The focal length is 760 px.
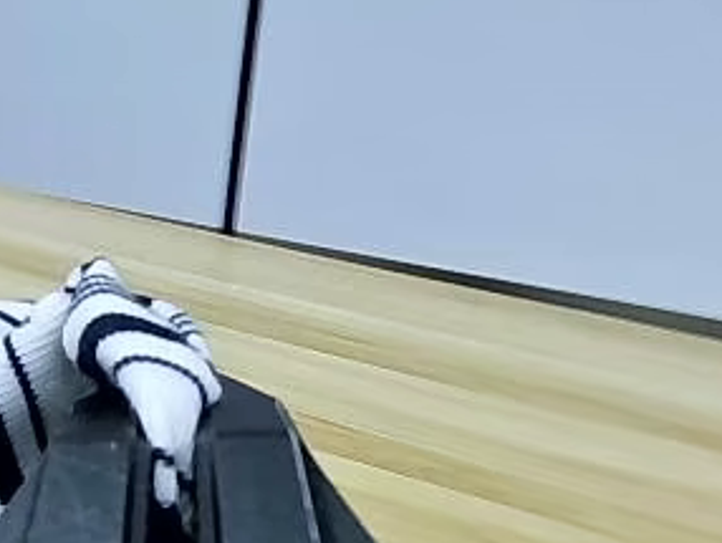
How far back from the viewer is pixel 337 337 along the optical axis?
0.668 meters

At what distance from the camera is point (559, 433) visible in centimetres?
59.2

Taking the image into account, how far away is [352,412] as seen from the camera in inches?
22.08

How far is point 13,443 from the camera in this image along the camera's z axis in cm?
8.5

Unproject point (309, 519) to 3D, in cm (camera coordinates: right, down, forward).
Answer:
(-0.4, 2.2, 6.7)

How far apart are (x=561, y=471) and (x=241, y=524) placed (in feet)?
1.687

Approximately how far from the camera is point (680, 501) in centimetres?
54.2

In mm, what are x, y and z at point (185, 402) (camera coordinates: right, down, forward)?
(-18, 14, 78)

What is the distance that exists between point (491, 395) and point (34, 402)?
1.847 ft

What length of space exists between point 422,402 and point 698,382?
0.845 ft

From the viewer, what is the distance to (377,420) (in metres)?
0.557

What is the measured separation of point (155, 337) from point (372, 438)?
46.5 centimetres

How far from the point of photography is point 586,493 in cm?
52.6

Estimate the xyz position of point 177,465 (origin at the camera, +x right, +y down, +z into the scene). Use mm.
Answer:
(-18, 20, 74)

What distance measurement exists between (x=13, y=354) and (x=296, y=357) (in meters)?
0.538

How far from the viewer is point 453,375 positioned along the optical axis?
644 mm

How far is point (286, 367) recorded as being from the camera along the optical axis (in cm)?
60.1
